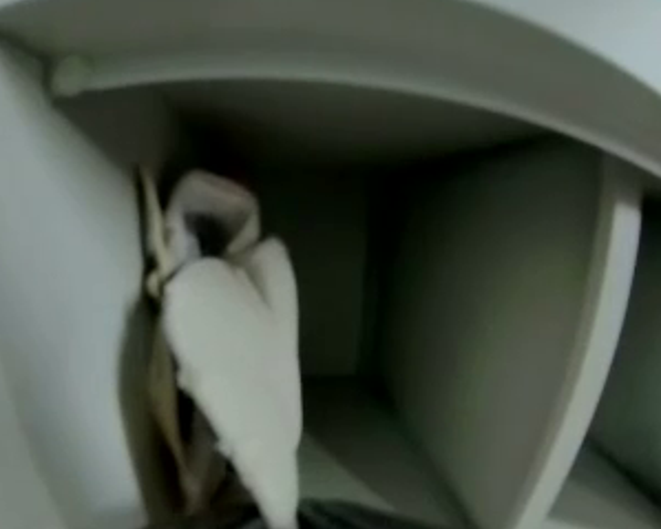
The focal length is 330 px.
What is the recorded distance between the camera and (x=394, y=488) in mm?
248

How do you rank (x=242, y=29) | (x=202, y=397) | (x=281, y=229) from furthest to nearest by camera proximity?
(x=281, y=229)
(x=202, y=397)
(x=242, y=29)

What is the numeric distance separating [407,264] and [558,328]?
0.213 m

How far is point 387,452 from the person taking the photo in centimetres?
29.7

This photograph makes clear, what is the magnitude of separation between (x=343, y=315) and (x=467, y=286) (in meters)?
0.222

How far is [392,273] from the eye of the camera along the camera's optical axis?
1.344 feet

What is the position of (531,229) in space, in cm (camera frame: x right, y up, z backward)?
(12.0, 2.4, -19.3)

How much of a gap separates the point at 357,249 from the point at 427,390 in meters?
0.210

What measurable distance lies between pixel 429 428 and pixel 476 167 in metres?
0.231

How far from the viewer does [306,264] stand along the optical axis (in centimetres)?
43.9

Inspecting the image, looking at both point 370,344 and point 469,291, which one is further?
point 370,344

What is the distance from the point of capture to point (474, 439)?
22.3 centimetres

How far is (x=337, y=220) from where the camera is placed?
0.438 meters

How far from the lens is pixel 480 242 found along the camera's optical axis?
0.805 feet

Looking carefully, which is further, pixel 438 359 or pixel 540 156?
pixel 438 359

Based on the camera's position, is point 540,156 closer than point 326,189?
Yes

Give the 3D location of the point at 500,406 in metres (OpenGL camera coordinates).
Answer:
(0.116, -0.089, -0.201)

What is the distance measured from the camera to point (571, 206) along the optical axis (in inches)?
6.30

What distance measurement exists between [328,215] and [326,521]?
383 millimetres

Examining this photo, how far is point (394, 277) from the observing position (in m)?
0.404

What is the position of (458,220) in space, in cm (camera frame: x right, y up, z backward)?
(10.6, 3.8, -27.9)

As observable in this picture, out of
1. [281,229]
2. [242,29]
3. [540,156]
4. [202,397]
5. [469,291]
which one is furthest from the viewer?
[281,229]

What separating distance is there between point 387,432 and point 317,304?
19.1 centimetres
